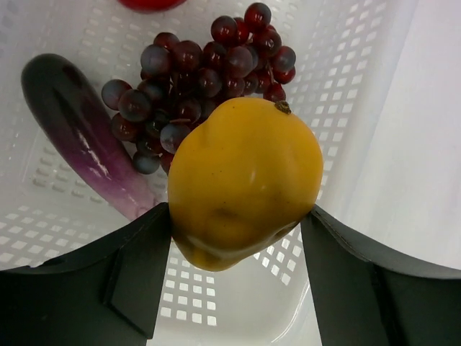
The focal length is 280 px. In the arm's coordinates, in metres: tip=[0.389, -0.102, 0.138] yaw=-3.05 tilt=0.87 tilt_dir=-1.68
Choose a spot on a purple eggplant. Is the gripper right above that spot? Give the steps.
Purple eggplant: at (80, 130)
Spot straight below the gripper: (235, 209)
Offset right in the picture ~ -0.098 m
Offset up in the picture ~ 0.049 m
Picture right, in the arm's axes = (cos(yaw), sin(yaw)) = (cos(-3.05), sin(-3.05)) = (-0.996, -0.091)
Picture up, in the arm's axes = (-sin(yaw), cos(yaw)) = (0.091, -0.996)
Move = offset right * picture right + offset up * picture up = -0.098 * (-0.996, -0.091) + 0.049 * (0.091, -0.996) = (0.102, -0.040) m
Goal = tip + move = (0.389, -0.102) + (0.102, -0.040) = (0.491, -0.142) m
Distance to move = sqrt(0.102**2 + (-0.040)**2) = 0.110 m
Lined up (within 0.02 m)? 0.110 >= 0.02, so no
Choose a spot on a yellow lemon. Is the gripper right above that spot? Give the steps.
Yellow lemon: at (245, 174)
Spot straight below the gripper: (235, 209)
Offset right in the picture ~ -0.007 m (as if seen from straight overhead; perspective puts the point's pixel right of the landing spot)
Offset up in the picture ~ 0.021 m
Picture right, in the arm's axes = (cos(yaw), sin(yaw)) = (cos(-3.05), sin(-3.05)) = (-0.996, -0.091)
Picture up, in the arm's axes = (-sin(yaw), cos(yaw)) = (0.091, -0.996)
Move = offset right * picture right + offset up * picture up = -0.007 * (-0.996, -0.091) + 0.021 * (0.091, -0.996) = (0.009, -0.020) m
Goal = tip + move = (0.389, -0.102) + (0.009, -0.020) = (0.398, -0.122) m
Distance to move = sqrt(0.009**2 + (-0.020)**2) = 0.022 m
Lined up (within 0.02 m)? 0.022 >= 0.02, so no
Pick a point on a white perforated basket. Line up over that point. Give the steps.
White perforated basket: at (346, 43)
Spot straight below the gripper: (235, 209)
Offset right in the picture ~ 0.095 m
Offset up in the picture ~ 0.114 m
Picture right, in the arm's axes = (cos(yaw), sin(yaw)) = (cos(-3.05), sin(-3.05)) = (-0.996, -0.091)
Picture up, in the arm's axes = (-sin(yaw), cos(yaw)) = (0.091, -0.996)
Move = offset right * picture right + offset up * picture up = 0.095 * (-0.996, -0.091) + 0.114 * (0.091, -0.996) = (-0.084, -0.122) m
Goal = tip + move = (0.389, -0.102) + (-0.084, -0.122) = (0.305, -0.224) m
Distance to move = sqrt((-0.084)**2 + (-0.122)**2) = 0.148 m
Lined up before moving (within 0.02 m)? 0.148 >= 0.02, so no
